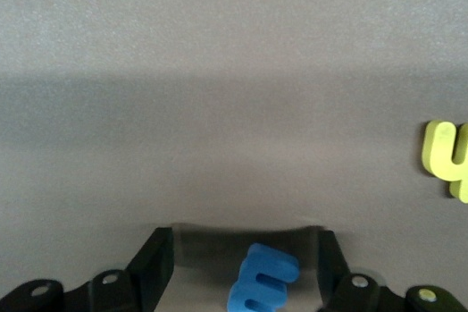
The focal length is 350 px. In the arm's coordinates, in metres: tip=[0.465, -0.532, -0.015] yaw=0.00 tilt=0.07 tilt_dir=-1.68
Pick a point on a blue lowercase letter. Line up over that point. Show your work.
Blue lowercase letter: at (262, 286)
Where the gripper would land: (244, 254)
Error right in the picture ≈ 0.009 m
Error up in the picture ≈ -0.006 m
Picture right, in the arm's axes = (cos(yaw), sin(yaw)) = (cos(0.00), sin(0.00)) = (1.000, 0.000)
Picture up, in the arm's axes = (-sin(yaw), cos(yaw)) = (0.000, 1.000)
Move = error right * picture right + error up * picture up = 0.009 * (1.000, 0.000) + (-0.006) * (0.000, 1.000) = (0.009, -0.006) m
Goal = tip + move = (0.465, -0.532) + (0.009, -0.006) = (0.474, -0.538) m
Length of the move = sqrt(0.009^2 + (-0.006)^2) = 0.011 m
Lined up already (within 0.02 m)? 0.011 < 0.02, so yes
